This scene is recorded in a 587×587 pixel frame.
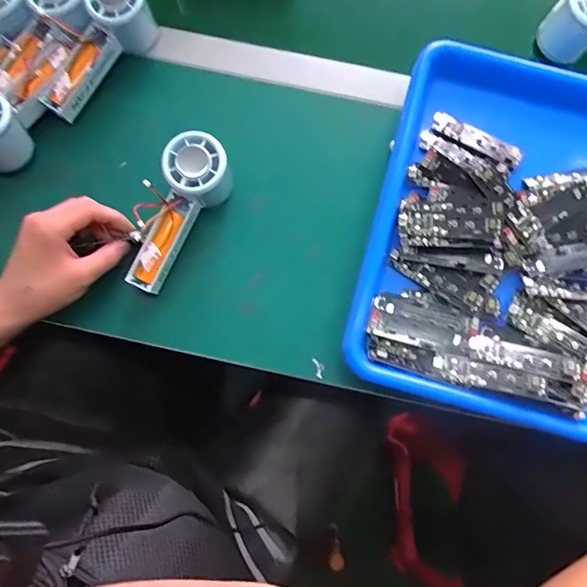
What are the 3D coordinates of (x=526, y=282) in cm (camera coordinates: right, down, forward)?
(20.8, -1.0, 41.2)

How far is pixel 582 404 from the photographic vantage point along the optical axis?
0.385 metres

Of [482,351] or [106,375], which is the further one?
[106,375]

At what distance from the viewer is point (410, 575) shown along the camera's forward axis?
1.186 meters

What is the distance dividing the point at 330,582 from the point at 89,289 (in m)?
1.131

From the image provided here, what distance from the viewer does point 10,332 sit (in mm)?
412

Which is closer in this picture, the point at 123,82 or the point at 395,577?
the point at 123,82

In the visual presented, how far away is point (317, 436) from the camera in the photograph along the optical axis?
1.668ft

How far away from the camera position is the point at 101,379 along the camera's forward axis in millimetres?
542

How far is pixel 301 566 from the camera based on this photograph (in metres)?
1.211

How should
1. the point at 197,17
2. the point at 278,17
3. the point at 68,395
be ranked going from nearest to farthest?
the point at 68,395 < the point at 197,17 < the point at 278,17

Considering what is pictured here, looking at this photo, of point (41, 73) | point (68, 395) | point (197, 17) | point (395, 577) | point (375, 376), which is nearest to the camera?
point (375, 376)

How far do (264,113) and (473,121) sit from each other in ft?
0.818

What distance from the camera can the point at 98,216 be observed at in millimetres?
422

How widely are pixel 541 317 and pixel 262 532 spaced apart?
329 mm

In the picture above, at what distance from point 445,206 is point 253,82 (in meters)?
0.267

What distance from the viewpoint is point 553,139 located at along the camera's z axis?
58.2cm

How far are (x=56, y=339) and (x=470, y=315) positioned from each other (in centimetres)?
43.8

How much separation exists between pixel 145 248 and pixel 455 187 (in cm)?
29.5

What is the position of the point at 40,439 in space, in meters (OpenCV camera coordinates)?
(-0.258, 0.150, 0.473)

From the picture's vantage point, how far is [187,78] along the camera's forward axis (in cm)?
46.0

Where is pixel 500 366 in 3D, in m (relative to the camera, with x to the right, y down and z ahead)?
(0.176, 0.062, 0.394)

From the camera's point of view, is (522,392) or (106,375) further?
(106,375)
